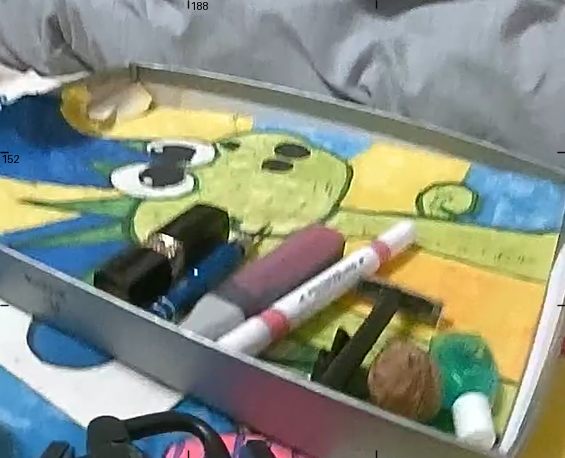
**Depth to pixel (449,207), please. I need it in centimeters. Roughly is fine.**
37 cm.

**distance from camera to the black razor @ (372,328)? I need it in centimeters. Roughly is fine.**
24 cm.

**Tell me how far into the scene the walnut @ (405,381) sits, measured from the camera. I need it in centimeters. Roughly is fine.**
21 cm.

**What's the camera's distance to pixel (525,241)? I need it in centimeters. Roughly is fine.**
35 cm.

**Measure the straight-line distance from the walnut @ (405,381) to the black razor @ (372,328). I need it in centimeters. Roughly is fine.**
3 cm.

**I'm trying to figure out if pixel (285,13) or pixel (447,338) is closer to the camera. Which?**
Pixel (447,338).

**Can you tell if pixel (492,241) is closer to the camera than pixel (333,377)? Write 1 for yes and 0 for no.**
0

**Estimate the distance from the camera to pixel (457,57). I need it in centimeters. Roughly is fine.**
40 cm.

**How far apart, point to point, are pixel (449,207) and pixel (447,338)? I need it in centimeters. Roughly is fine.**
14 cm.

